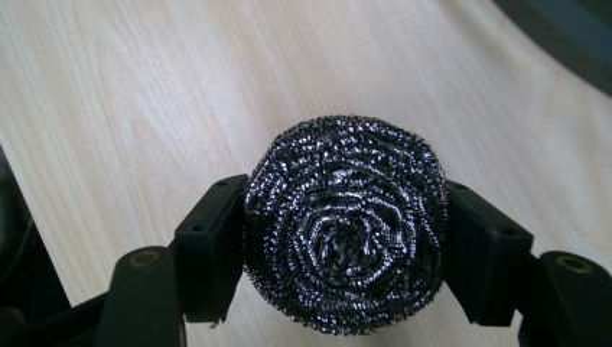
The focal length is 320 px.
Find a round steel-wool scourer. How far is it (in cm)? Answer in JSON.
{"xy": [347, 193], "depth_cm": 6.3}
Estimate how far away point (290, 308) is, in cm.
7.1
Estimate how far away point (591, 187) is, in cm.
13.5
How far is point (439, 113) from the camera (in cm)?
14.0
